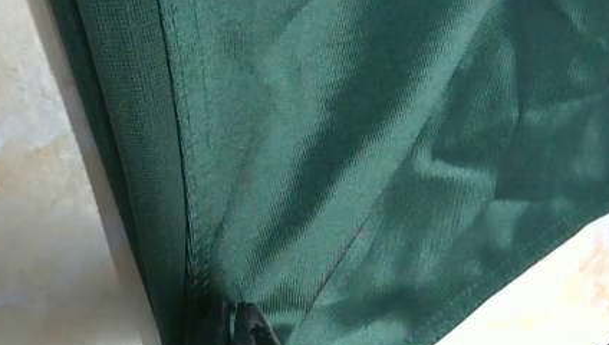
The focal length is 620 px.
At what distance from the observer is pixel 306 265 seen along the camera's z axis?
15.8 centimetres

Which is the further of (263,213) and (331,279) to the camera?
(331,279)

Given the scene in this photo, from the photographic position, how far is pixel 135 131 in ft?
0.390

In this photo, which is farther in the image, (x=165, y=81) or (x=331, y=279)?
(x=331, y=279)

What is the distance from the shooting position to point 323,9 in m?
0.144

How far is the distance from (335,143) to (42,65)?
2.87 inches

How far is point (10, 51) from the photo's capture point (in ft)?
0.338

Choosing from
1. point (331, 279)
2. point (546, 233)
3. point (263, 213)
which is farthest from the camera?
point (546, 233)

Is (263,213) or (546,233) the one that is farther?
(546,233)

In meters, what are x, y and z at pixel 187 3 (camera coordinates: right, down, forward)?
(-0.023, -0.032, 0.120)

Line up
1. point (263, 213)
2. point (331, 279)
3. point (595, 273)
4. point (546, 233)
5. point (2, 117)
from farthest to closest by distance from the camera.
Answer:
point (595, 273) → point (546, 233) → point (331, 279) → point (263, 213) → point (2, 117)

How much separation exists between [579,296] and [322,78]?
207 mm

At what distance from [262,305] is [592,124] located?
15.7 centimetres

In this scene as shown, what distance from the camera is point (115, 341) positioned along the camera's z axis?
13.2 cm

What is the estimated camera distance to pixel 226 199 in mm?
137

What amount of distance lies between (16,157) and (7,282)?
25 millimetres

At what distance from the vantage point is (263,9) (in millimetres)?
133

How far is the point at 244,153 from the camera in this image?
0.139 meters

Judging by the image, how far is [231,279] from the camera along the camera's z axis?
144 mm

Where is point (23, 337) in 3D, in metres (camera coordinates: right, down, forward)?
(-0.057, 0.033, 0.117)

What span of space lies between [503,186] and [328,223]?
0.082m

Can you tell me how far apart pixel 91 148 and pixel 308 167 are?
0.054m

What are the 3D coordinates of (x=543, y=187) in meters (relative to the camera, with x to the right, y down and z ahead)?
(0.085, 0.006, 0.234)
